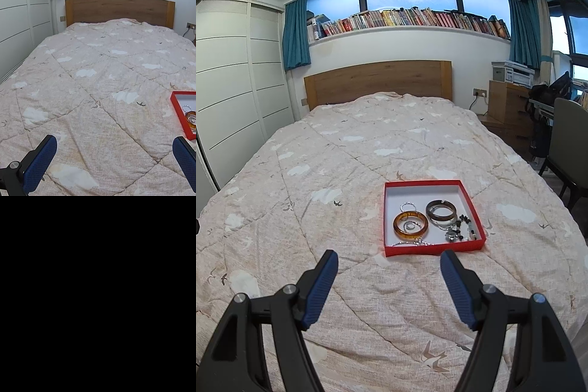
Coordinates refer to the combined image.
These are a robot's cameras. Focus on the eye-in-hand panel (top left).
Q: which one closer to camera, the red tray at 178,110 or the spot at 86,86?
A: the red tray at 178,110
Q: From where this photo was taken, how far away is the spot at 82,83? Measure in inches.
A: 23.5 inches
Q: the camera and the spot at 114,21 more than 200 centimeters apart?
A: no
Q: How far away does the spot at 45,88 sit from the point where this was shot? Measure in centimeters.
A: 57.9 centimeters
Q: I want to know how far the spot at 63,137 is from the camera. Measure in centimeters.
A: 38.9 centimeters
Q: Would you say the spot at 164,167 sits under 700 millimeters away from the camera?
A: yes
